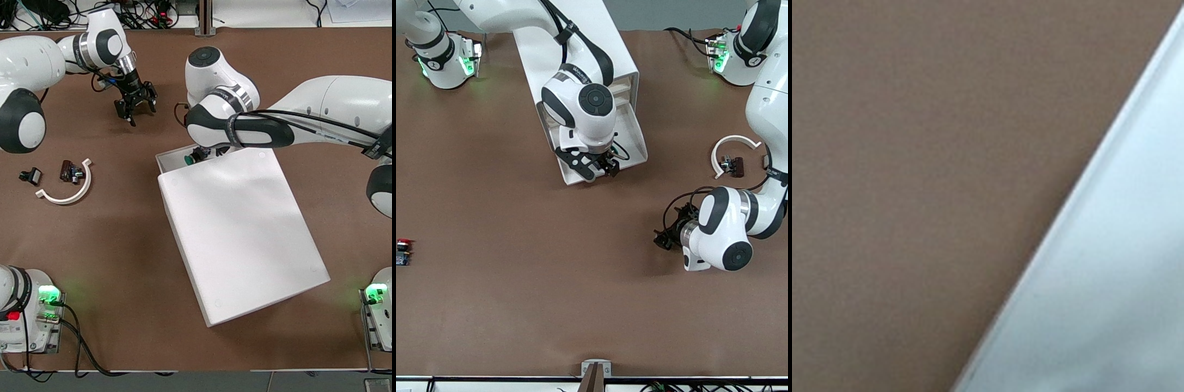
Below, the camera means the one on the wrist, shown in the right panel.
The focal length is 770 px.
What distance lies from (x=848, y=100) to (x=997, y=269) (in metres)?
0.071

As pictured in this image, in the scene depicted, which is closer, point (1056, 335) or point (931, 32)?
point (1056, 335)

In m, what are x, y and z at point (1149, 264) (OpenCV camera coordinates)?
(0.035, 0.015, 0.163)

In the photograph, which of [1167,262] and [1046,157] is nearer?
[1167,262]

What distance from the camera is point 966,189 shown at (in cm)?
24.7

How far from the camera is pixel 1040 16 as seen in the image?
0.235m

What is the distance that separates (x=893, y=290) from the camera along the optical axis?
0.838ft

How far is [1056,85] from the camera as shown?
238mm

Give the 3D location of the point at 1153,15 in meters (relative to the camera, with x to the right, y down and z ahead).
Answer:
(0.051, -0.056, 0.231)

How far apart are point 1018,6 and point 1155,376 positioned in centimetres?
12.2

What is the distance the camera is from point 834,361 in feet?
0.860

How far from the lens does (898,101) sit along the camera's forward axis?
24.5cm

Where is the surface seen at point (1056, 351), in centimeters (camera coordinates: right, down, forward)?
(1.5, 3.4, 16.8)

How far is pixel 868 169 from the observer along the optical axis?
0.250 meters

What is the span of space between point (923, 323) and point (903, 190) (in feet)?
0.144

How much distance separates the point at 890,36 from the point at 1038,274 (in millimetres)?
109

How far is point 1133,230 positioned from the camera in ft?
0.532

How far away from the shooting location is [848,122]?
248 mm

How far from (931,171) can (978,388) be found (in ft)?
0.305

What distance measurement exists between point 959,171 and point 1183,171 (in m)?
0.100
